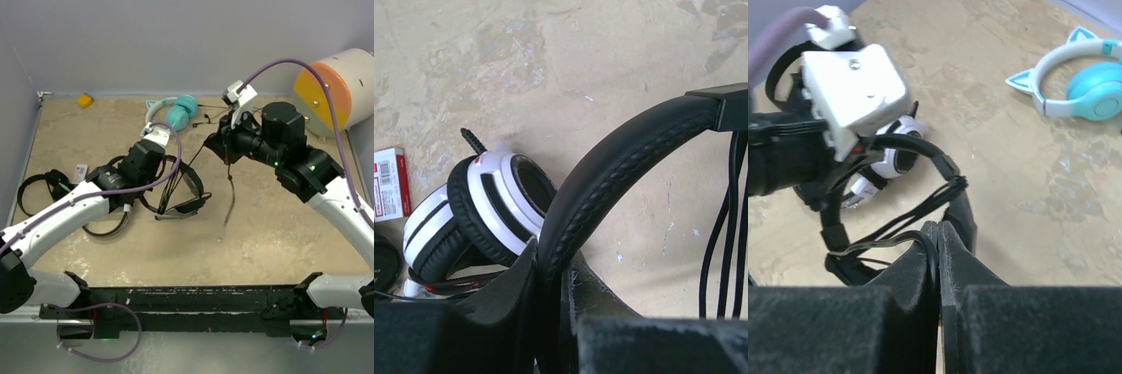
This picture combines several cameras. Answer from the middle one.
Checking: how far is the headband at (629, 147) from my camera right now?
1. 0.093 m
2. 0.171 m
1
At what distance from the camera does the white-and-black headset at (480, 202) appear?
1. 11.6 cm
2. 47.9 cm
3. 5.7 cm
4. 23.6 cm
4
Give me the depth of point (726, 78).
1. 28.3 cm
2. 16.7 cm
1
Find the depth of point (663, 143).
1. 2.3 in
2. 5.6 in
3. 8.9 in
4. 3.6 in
4
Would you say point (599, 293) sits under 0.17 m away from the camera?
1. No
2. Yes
2
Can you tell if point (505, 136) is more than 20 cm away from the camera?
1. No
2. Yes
2
